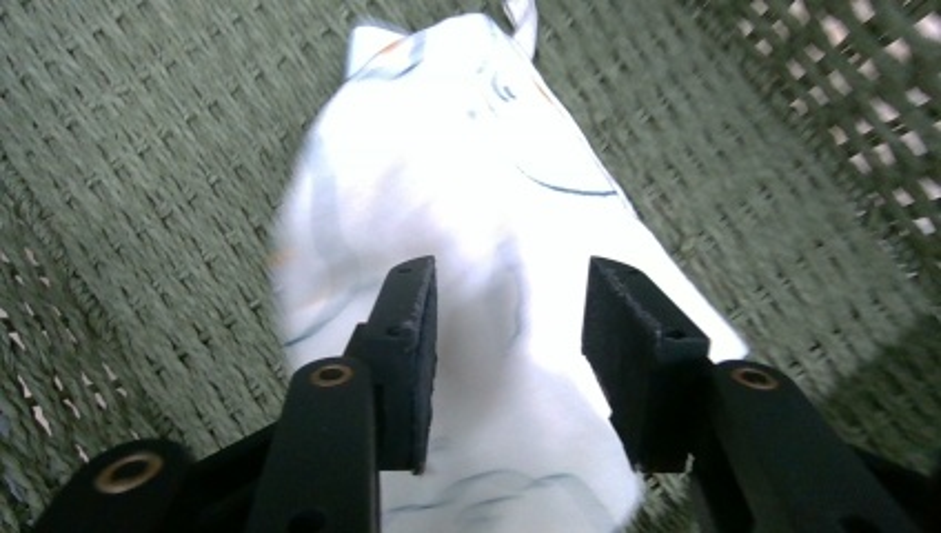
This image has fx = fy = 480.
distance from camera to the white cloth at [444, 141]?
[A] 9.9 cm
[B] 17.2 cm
[B]
